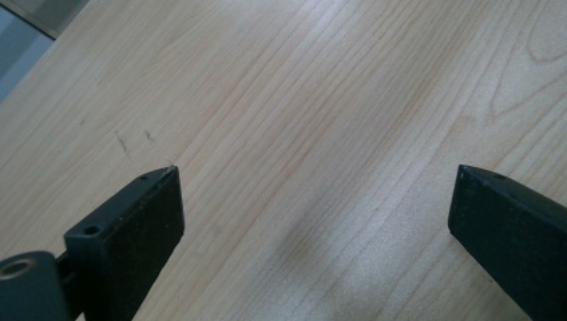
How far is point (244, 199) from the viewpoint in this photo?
15.3 cm

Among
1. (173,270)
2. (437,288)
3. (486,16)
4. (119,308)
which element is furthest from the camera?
(173,270)

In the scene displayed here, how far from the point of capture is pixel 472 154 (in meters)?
0.116

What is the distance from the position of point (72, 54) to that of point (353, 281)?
390 mm

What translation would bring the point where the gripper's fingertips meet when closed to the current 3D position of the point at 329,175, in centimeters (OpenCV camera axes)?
(1.2, 0.0, 2.5)

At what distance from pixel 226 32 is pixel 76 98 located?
0.179 meters

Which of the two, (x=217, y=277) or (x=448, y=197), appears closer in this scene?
(x=448, y=197)

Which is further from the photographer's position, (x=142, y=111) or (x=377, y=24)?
(x=142, y=111)

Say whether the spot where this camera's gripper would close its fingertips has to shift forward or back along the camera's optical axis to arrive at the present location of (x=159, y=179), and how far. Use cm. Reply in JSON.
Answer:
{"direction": "back", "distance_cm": 2.9}

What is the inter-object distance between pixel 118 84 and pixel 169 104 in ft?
0.273

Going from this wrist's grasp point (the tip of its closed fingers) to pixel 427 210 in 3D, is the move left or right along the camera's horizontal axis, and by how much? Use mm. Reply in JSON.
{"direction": "right", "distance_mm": 48}

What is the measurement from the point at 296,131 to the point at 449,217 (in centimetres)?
8.2

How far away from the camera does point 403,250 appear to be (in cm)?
11.4

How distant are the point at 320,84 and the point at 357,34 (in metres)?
0.036

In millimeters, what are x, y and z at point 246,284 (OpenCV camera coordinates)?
(-17, 58, 136)

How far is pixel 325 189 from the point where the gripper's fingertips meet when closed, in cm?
2.6

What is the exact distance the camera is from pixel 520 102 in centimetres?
11.5

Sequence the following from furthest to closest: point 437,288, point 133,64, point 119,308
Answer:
point 133,64, point 437,288, point 119,308

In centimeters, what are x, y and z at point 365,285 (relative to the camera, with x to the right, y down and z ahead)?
(3.3, 5.0, 11.5)

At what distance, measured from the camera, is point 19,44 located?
1040 millimetres

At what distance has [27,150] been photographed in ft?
0.947

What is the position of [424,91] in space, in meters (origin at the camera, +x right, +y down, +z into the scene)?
(0.065, -0.032, 0.134)

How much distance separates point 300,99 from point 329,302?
103 millimetres

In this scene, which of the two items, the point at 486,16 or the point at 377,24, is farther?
the point at 377,24

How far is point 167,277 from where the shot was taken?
0.509 feet

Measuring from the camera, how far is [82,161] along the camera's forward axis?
235mm

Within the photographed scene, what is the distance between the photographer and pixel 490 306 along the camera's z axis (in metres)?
0.097
